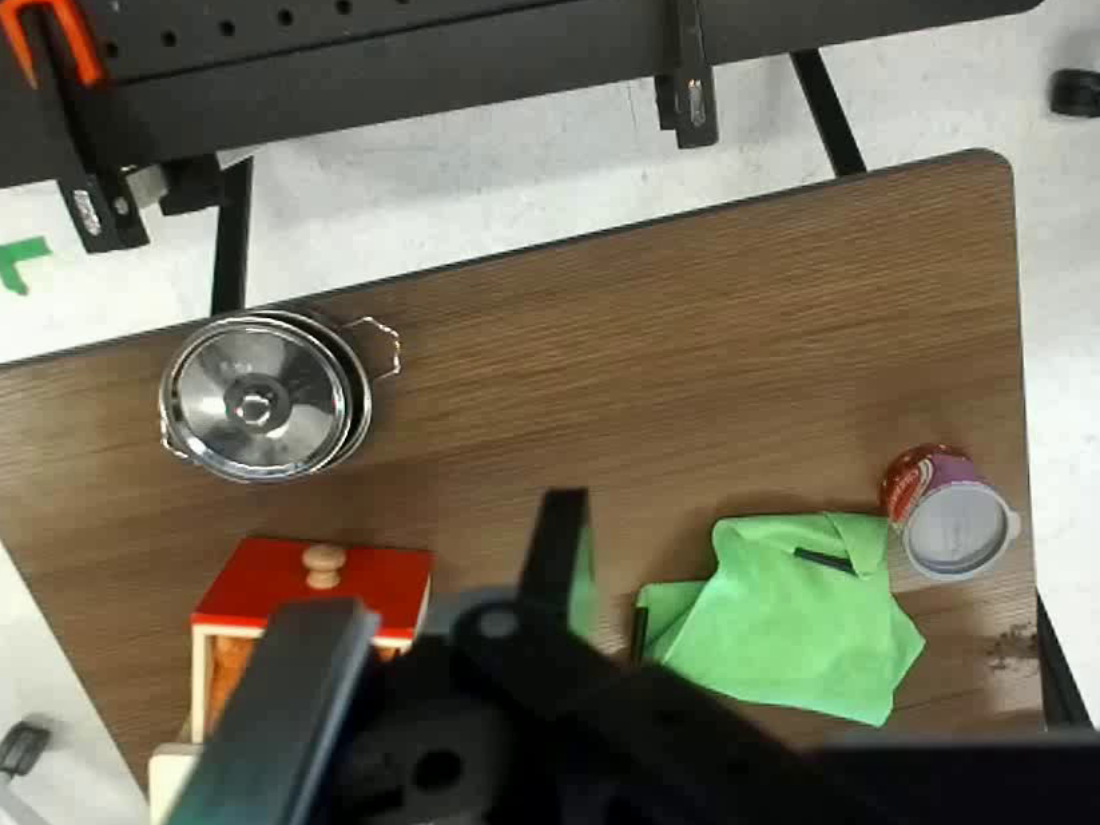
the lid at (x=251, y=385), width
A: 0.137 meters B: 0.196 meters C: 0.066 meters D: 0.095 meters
D
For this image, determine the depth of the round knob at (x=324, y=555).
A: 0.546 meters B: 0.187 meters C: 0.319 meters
A
